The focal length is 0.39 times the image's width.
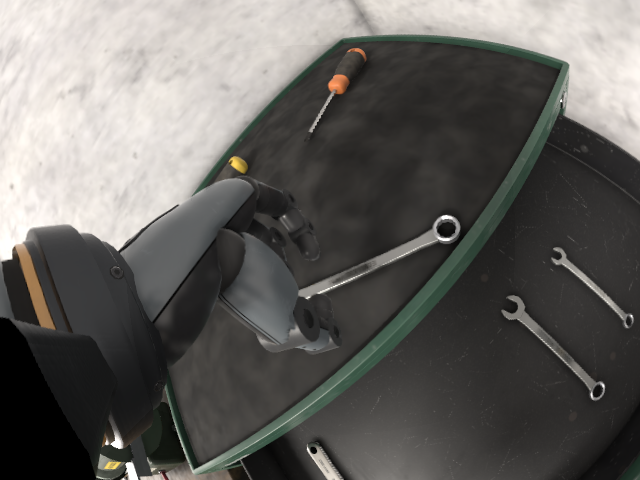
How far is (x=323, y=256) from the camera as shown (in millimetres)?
229

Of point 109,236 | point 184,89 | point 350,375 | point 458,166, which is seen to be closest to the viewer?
point 350,375

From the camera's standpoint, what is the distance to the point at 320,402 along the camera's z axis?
17.4 centimetres

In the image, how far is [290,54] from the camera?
41.3 cm

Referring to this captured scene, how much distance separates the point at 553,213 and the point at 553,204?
1.3 centimetres

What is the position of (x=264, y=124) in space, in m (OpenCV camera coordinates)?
(-0.106, -0.220, 0.432)

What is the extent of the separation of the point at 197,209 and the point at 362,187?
0.18 metres

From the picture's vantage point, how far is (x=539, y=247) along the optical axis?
0.663 ft

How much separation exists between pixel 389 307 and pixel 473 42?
36.4cm

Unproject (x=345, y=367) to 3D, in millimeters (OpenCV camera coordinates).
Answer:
(19, 93, 164)

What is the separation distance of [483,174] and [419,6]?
417 mm

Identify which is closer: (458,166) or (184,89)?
(458,166)

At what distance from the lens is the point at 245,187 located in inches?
4.56

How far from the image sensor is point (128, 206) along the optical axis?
0.41 m

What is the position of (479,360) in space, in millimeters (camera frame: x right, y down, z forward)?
(165, 125, 199)

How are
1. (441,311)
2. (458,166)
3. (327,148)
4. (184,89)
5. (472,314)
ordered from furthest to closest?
(184,89) → (327,148) → (441,311) → (472,314) → (458,166)

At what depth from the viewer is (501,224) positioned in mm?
239

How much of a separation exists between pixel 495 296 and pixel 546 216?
0.12 m

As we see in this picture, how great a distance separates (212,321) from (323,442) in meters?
0.21

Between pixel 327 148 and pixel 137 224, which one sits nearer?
pixel 327 148

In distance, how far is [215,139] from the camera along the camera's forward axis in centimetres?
44.4

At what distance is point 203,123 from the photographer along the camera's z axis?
41.1cm
